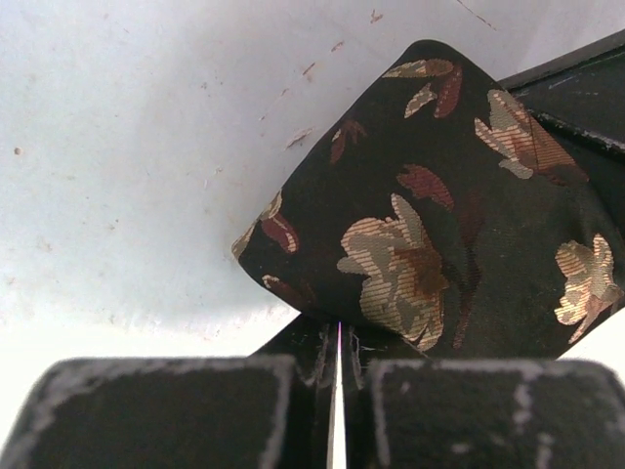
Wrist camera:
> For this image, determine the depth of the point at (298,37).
Somewhere near 0.123 m.
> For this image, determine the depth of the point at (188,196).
Somewhere near 0.128 m.
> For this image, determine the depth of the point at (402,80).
Somewhere near 0.098 m.
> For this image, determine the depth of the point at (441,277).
Somewhere near 0.092 m.
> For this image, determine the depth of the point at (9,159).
Somewhere near 0.111 m.
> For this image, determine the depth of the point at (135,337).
Somewhere near 0.136 m.
